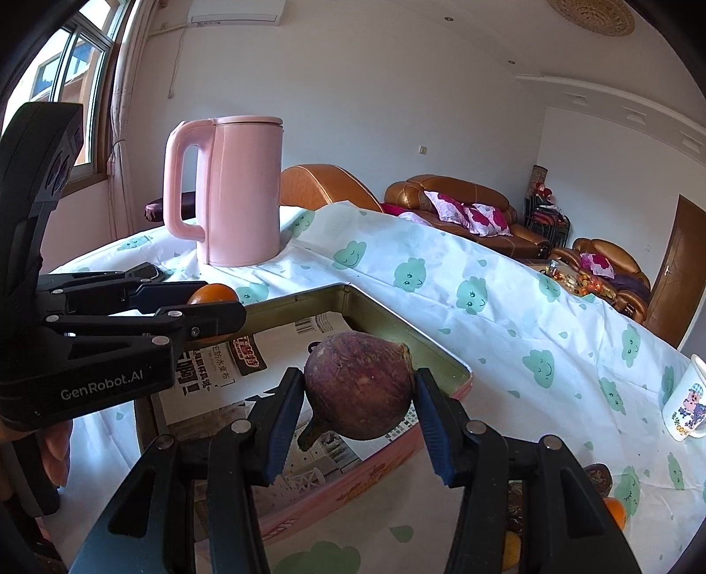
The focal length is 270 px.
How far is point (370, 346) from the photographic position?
0.363 feet

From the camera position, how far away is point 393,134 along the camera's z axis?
91.16 inches

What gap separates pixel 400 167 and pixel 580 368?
108.49 inches

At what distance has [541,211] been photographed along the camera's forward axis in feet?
10.336

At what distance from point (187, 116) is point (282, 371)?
2.358 m

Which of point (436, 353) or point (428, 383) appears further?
point (436, 353)

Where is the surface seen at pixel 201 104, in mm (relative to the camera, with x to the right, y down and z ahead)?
(-1231, -1587, 1449)

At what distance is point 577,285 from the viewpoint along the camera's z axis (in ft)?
4.936

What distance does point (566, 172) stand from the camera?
9.669 ft

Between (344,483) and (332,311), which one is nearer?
(344,483)

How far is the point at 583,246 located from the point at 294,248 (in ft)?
13.199

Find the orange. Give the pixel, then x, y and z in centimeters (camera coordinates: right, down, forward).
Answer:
[213,294], at (-8.4, -0.6, 14.4)

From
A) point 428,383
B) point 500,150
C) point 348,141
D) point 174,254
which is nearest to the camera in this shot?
point 428,383

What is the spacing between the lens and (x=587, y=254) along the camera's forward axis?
8.107 ft

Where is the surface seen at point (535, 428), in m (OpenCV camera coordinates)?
(0.153, 0.107, 0.178)

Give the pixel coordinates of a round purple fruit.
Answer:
[358, 393]

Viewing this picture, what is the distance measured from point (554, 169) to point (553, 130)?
0.748m

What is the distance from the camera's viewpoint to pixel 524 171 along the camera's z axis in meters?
3.332

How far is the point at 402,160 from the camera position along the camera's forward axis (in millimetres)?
2511
